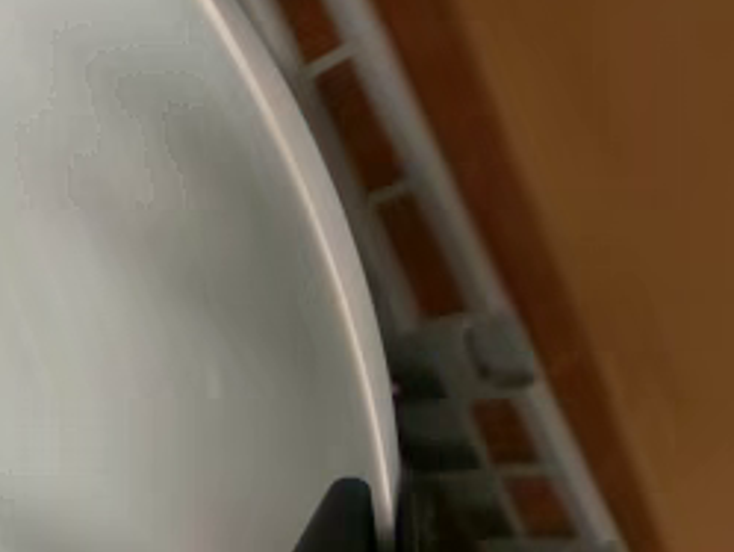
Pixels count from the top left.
- the point at column 591, row 163 or the point at column 349, row 146 farther away: point at column 591, row 163
- range to the point at column 526, row 4 (mm): 473
- how much farther the point at column 697, row 529 is than the point at column 543, row 417 (mm): 170
- the point at column 458, row 261 z-depth (mm): 345
- depth at the point at column 281, row 36 (mm): 351
